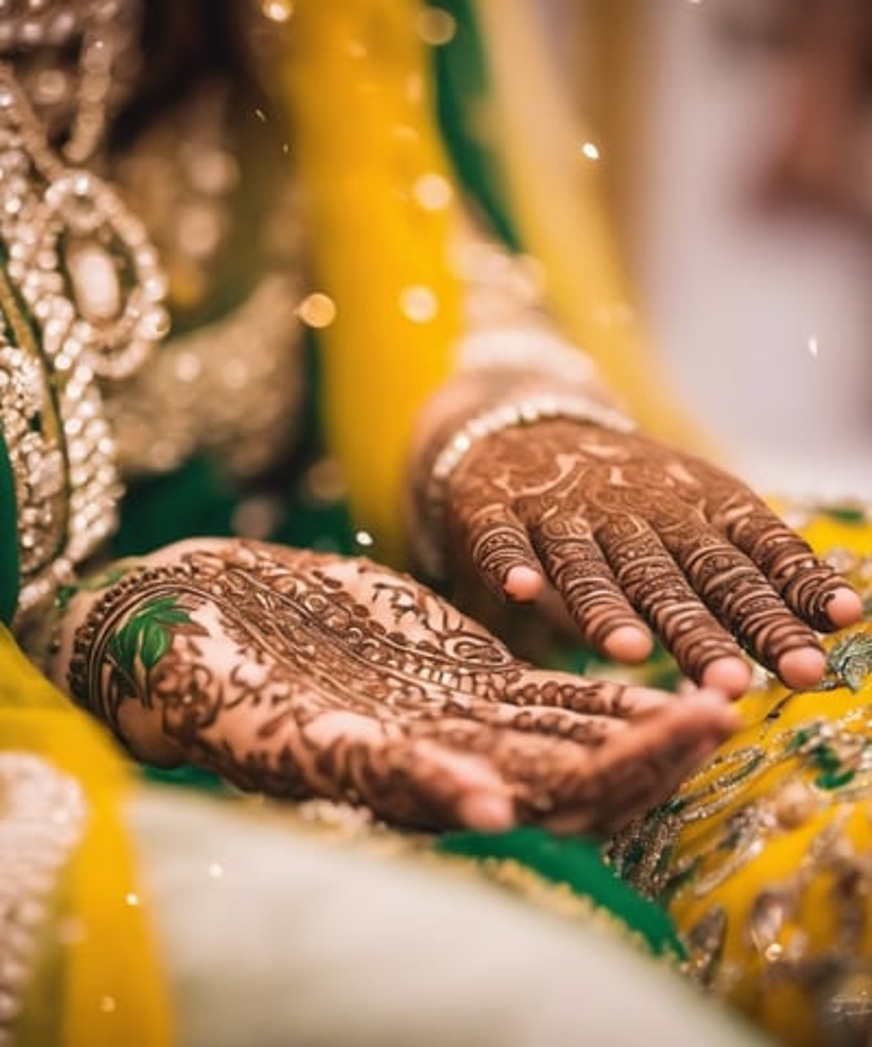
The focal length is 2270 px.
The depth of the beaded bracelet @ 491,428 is 23.5 inches.
